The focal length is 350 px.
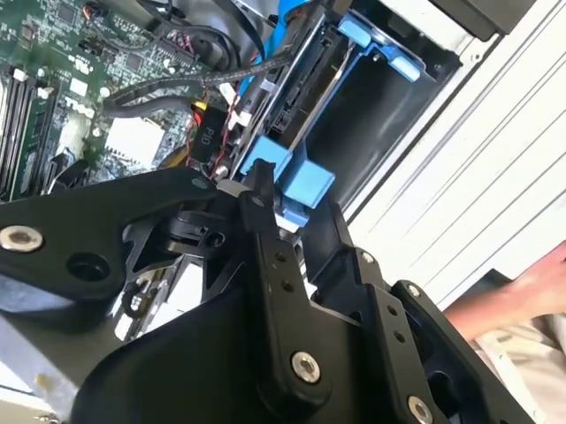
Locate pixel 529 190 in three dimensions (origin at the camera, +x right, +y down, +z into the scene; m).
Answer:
(0.277, -0.023, 0.388)

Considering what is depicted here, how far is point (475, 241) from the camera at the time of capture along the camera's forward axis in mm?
425

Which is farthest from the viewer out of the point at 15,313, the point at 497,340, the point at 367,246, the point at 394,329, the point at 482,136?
the point at 497,340

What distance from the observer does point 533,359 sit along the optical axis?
66.5 centimetres

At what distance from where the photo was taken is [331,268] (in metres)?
0.131

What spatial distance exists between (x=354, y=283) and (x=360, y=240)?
325 millimetres

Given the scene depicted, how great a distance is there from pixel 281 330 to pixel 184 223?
0.158 feet

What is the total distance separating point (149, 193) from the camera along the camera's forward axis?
0.094 m

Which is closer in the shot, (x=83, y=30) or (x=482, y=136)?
(x=83, y=30)

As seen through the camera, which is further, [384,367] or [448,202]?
[448,202]

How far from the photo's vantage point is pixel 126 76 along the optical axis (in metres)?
0.305

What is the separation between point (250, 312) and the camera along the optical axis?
0.257ft

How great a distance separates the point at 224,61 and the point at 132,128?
106 millimetres

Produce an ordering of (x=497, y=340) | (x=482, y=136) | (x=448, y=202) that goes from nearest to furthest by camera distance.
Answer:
1. (x=482, y=136)
2. (x=448, y=202)
3. (x=497, y=340)

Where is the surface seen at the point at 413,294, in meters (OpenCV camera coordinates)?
(0.043, 0.028, 0.114)

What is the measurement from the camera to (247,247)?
0.096m

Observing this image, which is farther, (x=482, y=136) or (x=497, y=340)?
(x=497, y=340)

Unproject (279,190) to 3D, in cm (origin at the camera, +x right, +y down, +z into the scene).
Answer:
(-0.2, -1.3, 22.4)

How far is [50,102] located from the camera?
12.19 inches

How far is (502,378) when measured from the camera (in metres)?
0.646

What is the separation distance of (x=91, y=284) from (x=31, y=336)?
0.042 feet

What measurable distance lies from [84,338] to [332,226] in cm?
9.5

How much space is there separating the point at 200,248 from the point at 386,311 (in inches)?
2.20
